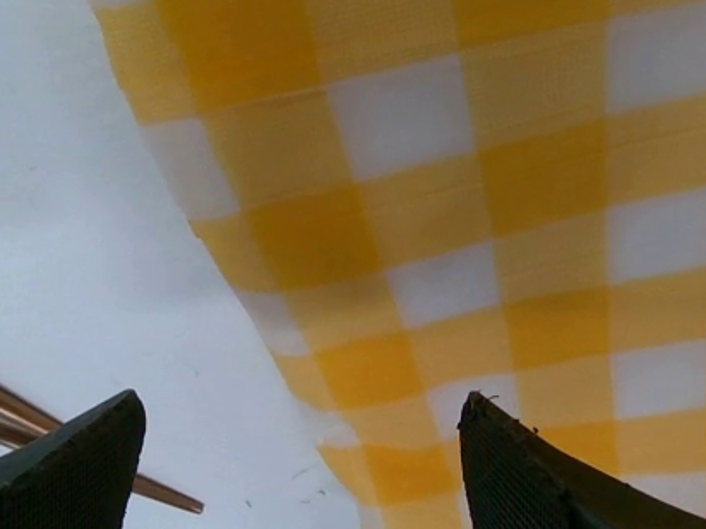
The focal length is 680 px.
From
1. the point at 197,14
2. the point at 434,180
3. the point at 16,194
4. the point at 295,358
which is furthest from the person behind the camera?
the point at 295,358

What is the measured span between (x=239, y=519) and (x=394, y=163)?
0.611ft

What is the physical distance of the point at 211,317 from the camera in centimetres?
19.6

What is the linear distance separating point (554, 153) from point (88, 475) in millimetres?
113

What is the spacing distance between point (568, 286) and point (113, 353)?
137mm

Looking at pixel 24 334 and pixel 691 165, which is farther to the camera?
pixel 24 334

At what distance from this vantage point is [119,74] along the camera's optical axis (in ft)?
0.486

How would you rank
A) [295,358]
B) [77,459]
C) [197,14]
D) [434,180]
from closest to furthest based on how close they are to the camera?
[77,459], [197,14], [434,180], [295,358]

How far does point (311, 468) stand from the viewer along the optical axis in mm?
244

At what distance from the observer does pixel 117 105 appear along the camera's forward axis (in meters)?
0.154

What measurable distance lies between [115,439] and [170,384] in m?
0.092

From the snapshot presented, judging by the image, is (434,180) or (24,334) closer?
(434,180)

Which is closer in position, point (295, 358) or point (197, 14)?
point (197, 14)

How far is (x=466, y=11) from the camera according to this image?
0.131 m

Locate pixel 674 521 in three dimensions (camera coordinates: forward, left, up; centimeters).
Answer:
(7.8, -3.8, -3.0)

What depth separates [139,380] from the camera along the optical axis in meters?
0.217

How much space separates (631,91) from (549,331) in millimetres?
65

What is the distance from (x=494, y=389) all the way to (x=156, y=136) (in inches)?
4.50

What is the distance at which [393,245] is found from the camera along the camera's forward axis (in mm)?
161

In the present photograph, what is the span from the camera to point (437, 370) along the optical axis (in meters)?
0.189

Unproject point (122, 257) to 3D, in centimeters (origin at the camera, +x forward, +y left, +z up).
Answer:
(18.4, 6.4, 0.2)

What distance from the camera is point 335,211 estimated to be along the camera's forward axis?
155 mm

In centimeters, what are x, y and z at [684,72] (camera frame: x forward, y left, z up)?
(14.0, -6.6, 3.8)
